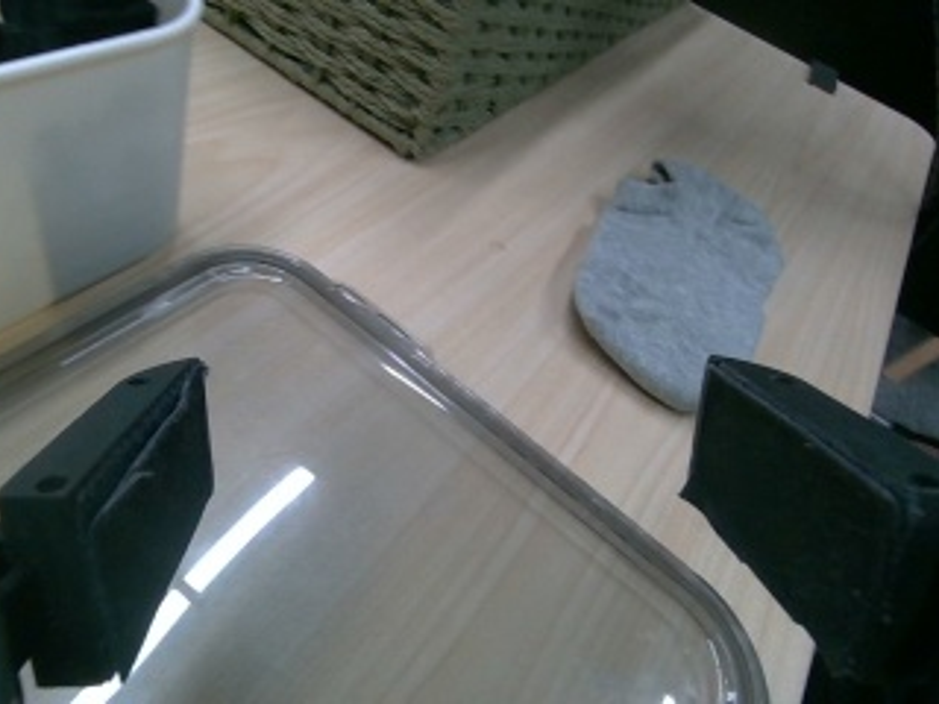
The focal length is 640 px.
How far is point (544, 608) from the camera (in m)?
0.162
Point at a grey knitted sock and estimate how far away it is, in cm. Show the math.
Pixel: (682, 268)
Edge pixels: (598, 229), (759, 337)
Size in pixels = sqrt((759 - 598)^2 + (337 - 229)^2) = 194 px
Actual size: about 7.6 cm
Distance from the camera = focal length * actual size / size in pixels = 640 * 7.6 / 194 = 25.1 cm
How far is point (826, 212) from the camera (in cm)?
33.7
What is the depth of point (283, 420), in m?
0.178
